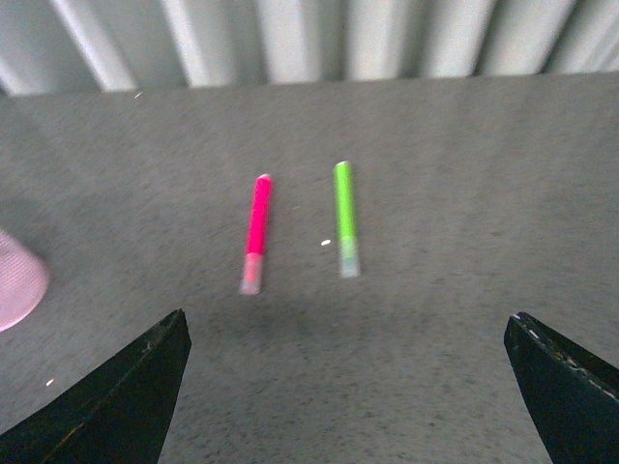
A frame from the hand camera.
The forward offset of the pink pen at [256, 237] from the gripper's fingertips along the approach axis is 9.3in.
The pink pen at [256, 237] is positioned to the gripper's left.
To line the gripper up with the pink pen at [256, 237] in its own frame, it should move 2.3in to the left and 4.4in down.
